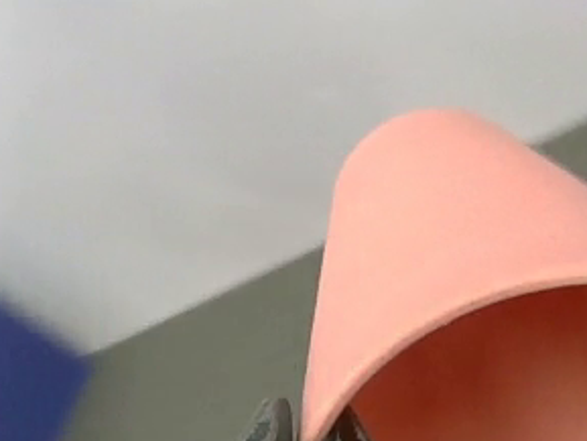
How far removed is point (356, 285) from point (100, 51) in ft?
1.786

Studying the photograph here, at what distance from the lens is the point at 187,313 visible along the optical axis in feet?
2.861

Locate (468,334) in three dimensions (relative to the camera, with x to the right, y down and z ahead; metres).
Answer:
(0.048, 0.031, 0.216)

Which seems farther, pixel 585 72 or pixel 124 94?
pixel 585 72

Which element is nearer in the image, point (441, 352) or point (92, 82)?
point (441, 352)

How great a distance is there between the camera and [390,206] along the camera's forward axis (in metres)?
0.167

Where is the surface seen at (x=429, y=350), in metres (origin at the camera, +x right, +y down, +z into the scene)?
(0.037, 0.035, 0.213)

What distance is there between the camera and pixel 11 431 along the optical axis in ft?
2.609

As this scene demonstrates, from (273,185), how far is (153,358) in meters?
0.241

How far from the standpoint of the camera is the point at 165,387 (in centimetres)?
82.3

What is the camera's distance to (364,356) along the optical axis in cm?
11.1

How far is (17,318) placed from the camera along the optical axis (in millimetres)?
805

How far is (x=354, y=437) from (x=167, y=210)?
0.668 metres

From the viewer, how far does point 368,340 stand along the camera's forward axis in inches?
4.51

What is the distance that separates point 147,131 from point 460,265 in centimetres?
60.9

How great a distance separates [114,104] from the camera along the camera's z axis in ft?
2.226

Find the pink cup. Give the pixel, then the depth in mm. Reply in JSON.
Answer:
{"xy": [551, 362], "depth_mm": 193}

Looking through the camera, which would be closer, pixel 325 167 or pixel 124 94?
pixel 124 94
